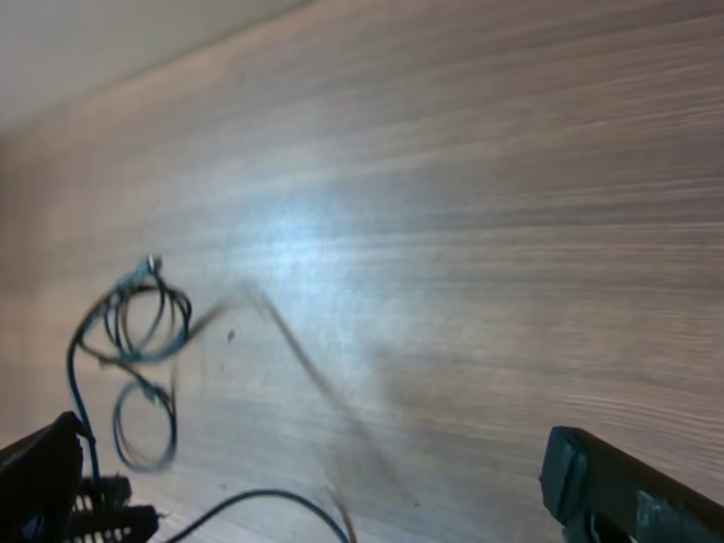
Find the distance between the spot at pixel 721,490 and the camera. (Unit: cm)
29.4 centimeters.

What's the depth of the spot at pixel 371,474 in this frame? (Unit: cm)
40.0 centimeters.

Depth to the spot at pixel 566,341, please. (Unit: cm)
33.8 centimeters.

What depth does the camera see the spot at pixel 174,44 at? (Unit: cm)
53.7 centimeters.

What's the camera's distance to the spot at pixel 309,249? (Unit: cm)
44.6 centimeters.

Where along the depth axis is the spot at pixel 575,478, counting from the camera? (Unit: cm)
9.1 centimeters.

